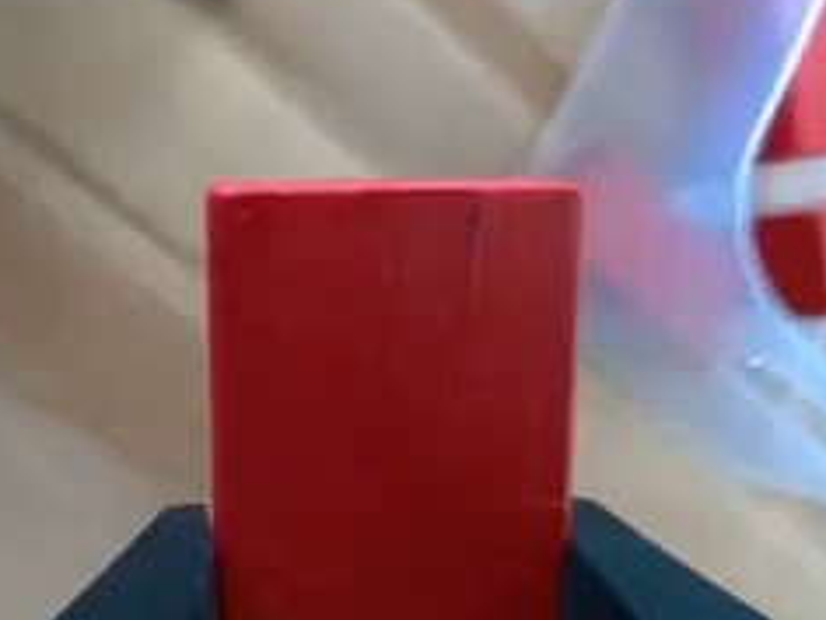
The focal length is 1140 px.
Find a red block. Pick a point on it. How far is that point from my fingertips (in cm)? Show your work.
Where the fingertips would meet: at (374, 555), depth ≈ 10.9 cm
Red block: at (397, 429), depth ≈ 9.3 cm
Forward = object depth - fingertip depth = 9.3 - 10.9 = -1.6 cm
Right of the fingertips ≈ 0.0 cm
Down from the fingertips ≈ -1.3 cm
Straight-line distance = √(forward² + right² + down²) = √((-1.6)² + 0.0² + (-1.3)²) = 2.1 cm
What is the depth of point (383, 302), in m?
0.092
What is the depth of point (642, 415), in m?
0.321
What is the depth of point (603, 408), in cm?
31.4
